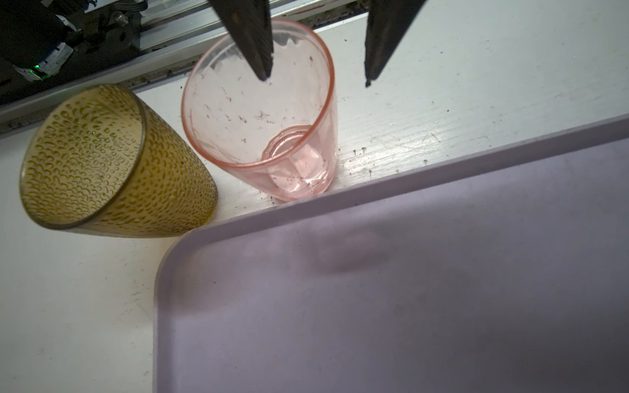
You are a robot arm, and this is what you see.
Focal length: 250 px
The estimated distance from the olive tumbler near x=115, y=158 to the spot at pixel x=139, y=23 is 19.4 centimetres.
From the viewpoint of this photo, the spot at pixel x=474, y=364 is 12.4 centimetres away.
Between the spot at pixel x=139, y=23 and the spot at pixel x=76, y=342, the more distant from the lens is the spot at pixel x=139, y=23.
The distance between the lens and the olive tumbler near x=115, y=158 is 16.7 centimetres.
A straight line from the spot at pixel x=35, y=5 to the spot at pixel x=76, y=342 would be 29.3 centimetres long.
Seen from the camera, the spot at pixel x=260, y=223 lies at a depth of 17.2 centimetres.
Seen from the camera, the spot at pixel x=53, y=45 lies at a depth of 26.7 centimetres.
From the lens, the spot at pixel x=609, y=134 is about 14.2 centimetres away.
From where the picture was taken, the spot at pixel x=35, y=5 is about 25.4 centimetres away.
